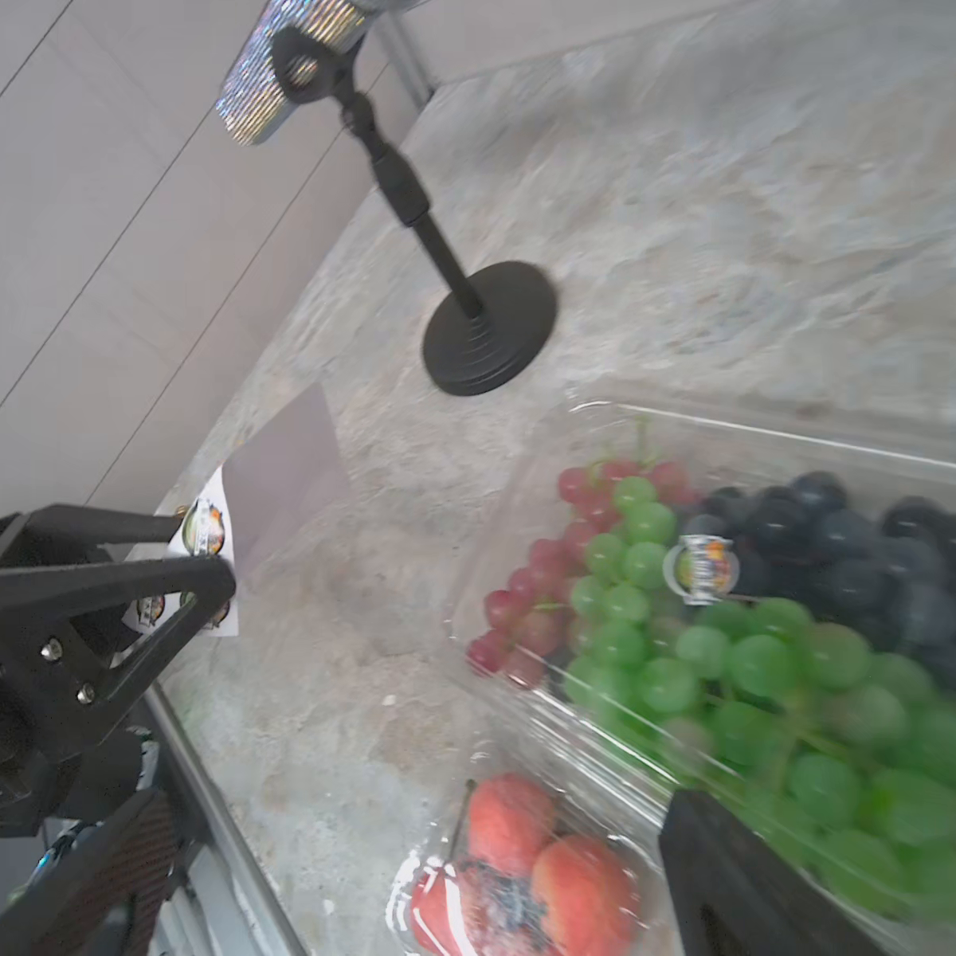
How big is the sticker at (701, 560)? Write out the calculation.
Actual size ≈ 2.3 cm
Edge pixels: (701, 535), (701, 604)
Size in the image = 604 - 535 = 69 px
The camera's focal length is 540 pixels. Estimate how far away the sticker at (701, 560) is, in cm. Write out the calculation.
Depth = focal length * actual size / size in the image = 540 * 2.3 / 69 = 18.0 cm
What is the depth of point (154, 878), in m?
0.09
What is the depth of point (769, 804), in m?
0.17
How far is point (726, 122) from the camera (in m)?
0.39
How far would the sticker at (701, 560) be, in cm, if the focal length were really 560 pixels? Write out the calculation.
Depth = focal length * actual size / size in the image = 560 * 2.3 / 69 = 18.7 cm
